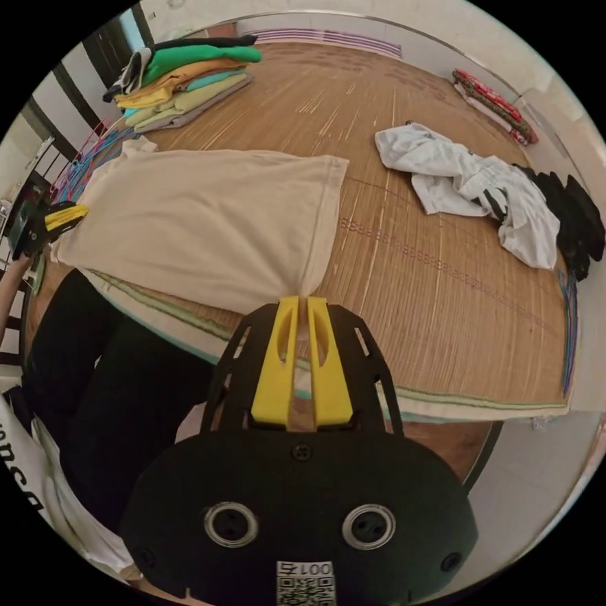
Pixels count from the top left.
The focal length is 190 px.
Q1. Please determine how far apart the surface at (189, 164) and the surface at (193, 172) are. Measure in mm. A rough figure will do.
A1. 30 millimeters

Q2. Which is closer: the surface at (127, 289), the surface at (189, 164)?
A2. the surface at (127, 289)

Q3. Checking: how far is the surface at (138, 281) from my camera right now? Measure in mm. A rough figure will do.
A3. 194 millimeters

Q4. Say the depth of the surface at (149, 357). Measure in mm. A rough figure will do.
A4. 186 millimeters

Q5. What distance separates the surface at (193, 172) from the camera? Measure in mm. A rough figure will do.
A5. 226 millimeters

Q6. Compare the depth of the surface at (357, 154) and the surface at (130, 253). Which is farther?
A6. the surface at (357, 154)

